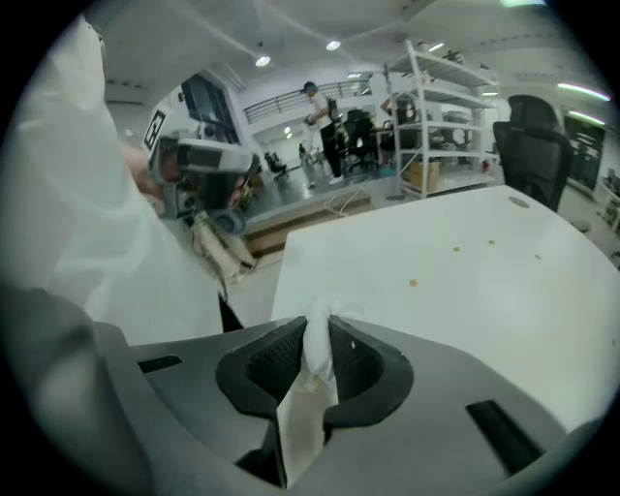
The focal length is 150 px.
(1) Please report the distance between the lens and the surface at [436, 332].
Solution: ~0.09 meters.
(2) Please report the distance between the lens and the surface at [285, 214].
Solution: ~2.10 meters.
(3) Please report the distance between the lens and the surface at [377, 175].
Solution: ~2.23 meters.
